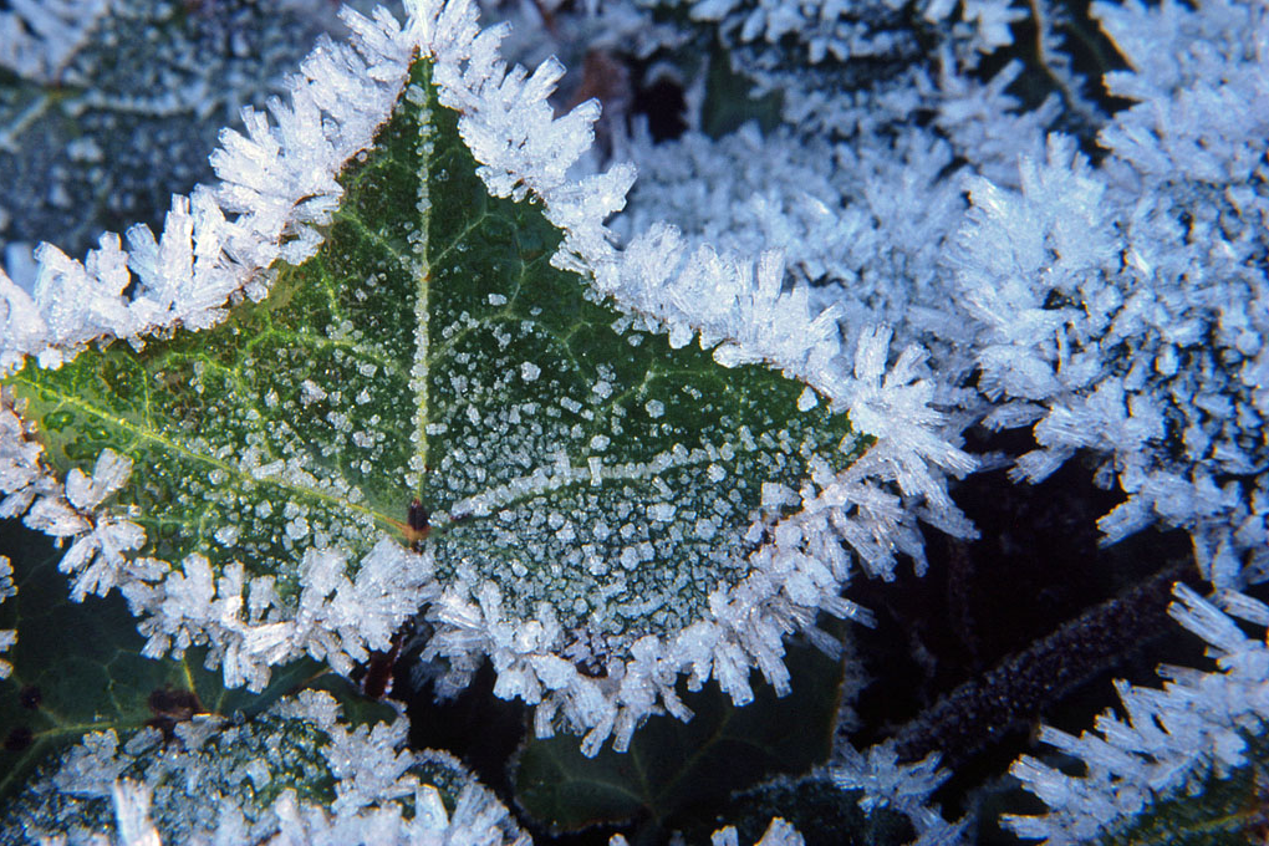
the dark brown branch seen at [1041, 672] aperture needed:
4 millimetres.
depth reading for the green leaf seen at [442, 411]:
72 millimetres.
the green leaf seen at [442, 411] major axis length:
50 millimetres.
